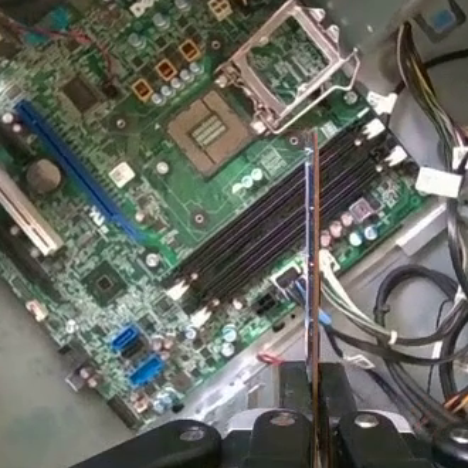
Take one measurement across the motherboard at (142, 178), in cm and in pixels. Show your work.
Physical span ~ 25.0 cm
Edges: (7, 282), (334, 33)
Span in the image = sqrt((334 - 7)**2 + (282 - 33)**2) = 411 px
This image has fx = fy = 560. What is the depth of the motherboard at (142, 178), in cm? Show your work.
Depth = focal length * physical span / span in the image = 560 * 25.0 / 411 = 34.1 cm
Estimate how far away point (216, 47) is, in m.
0.339
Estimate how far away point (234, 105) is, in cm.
34.2
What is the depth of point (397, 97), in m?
0.352
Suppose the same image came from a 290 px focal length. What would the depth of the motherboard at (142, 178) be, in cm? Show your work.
Depth = focal length * physical span / span in the image = 290 * 25.0 / 411 = 17.6 cm
